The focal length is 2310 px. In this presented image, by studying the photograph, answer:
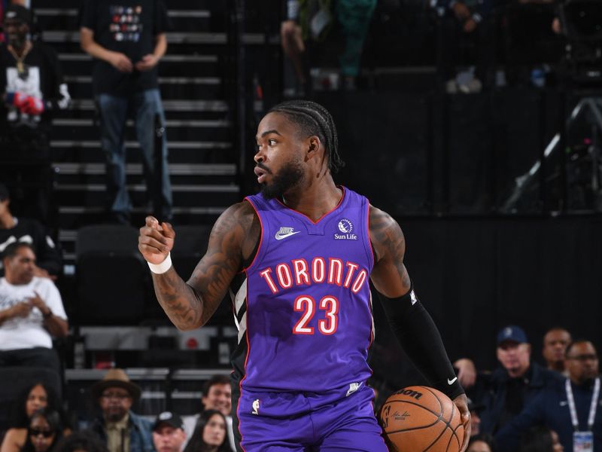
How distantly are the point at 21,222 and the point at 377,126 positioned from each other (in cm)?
399

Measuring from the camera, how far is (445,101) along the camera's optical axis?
2298 cm

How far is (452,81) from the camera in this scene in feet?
77.4

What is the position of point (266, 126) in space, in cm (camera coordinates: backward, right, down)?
(-905, -13, -39)

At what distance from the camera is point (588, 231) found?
22.7 metres

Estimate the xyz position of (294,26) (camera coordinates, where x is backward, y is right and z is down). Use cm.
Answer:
(-2320, -6, -200)

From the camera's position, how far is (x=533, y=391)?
1934cm

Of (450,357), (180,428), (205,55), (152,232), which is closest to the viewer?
(152,232)

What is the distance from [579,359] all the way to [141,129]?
5.99m

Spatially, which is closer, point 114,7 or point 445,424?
point 445,424

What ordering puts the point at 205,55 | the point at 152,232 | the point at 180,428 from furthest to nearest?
the point at 205,55 → the point at 180,428 → the point at 152,232

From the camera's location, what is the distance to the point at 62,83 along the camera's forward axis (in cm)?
2255

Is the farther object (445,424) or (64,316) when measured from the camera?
(64,316)

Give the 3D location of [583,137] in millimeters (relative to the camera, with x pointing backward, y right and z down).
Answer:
(-22875, 2794, -874)

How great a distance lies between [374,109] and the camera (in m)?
23.0

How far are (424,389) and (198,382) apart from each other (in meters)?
11.2

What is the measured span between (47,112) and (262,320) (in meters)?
14.0

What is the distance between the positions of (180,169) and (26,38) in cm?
315

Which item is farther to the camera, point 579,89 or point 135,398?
point 579,89

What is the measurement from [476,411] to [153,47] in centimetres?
571

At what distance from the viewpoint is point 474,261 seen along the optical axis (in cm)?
2270

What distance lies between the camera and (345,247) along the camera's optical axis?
29.5 ft

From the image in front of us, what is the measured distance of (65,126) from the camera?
84.1ft
